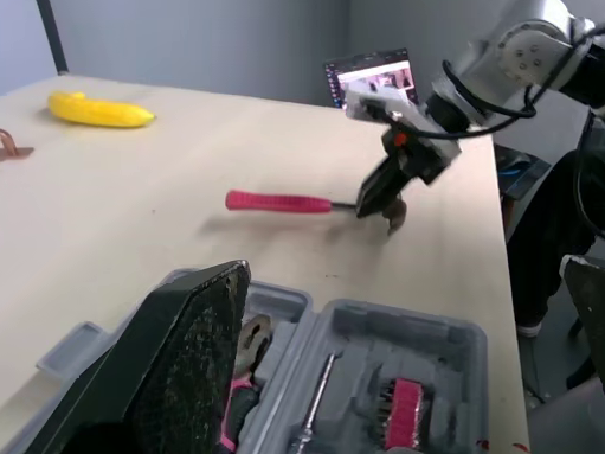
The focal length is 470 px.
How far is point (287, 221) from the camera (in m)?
0.460
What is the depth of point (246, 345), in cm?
29.9
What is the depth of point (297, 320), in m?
0.326
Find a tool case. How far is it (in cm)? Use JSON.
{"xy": [383, 344], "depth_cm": 31.8}
